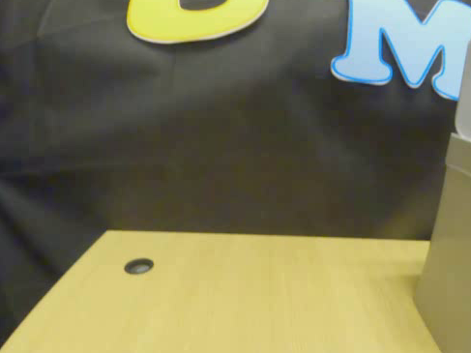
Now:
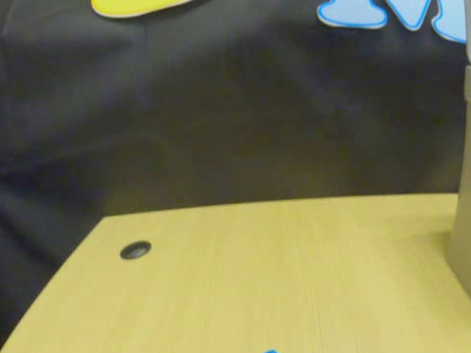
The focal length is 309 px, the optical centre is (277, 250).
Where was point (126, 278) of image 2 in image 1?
[127, 292]
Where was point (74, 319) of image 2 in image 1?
[80, 324]
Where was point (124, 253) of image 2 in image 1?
[127, 268]
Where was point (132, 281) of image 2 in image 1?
[133, 296]
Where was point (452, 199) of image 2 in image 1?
[424, 247]
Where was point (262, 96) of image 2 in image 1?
[270, 139]
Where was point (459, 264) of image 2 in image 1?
[424, 304]
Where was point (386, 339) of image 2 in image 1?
out of view
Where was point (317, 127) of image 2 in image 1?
[315, 172]
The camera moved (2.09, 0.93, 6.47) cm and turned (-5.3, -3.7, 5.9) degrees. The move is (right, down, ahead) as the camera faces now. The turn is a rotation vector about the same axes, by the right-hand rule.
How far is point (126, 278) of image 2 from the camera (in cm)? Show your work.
Match in image 1: (127, 292)
Lens distortion: too large to triangulate
Depth by eye ≈ 42.1 cm
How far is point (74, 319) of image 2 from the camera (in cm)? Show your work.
Match in image 1: (80, 324)
Lens distortion: too large to triangulate
Depth by eye ≈ 34.4 cm
